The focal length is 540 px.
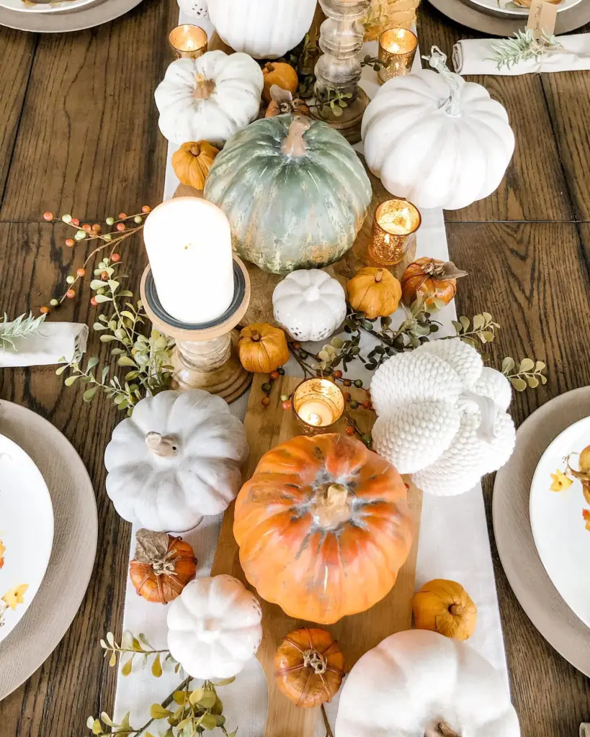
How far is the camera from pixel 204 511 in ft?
2.22

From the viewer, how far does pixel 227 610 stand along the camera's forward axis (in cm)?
61

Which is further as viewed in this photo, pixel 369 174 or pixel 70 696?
pixel 369 174

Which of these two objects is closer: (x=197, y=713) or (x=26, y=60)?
(x=197, y=713)

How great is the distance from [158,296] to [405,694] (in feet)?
1.62

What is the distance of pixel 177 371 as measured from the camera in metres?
0.82

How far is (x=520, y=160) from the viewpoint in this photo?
1.15m

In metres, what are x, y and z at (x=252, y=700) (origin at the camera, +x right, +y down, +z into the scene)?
(-0.05, 0.41, 0.67)

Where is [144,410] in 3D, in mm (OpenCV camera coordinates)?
(-195, 55, 704)

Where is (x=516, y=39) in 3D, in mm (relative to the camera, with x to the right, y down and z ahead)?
(494, -735, 1216)

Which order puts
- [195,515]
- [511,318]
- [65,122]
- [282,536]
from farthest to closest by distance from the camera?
1. [65,122]
2. [511,318]
3. [195,515]
4. [282,536]

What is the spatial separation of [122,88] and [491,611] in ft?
4.10

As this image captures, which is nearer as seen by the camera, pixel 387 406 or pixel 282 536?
pixel 282 536

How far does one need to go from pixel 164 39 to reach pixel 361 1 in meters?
0.60

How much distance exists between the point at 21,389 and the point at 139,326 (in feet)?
0.71

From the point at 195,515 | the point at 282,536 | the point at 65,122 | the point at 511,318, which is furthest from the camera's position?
the point at 65,122

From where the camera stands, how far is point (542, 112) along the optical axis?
1.21m

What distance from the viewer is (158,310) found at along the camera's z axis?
63 centimetres

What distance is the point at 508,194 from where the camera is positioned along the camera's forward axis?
3.64 feet

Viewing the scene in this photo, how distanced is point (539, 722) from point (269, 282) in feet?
2.38

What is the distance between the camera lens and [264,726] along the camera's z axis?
2.16 feet

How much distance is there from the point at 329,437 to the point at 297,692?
29 centimetres

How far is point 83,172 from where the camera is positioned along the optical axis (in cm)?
111
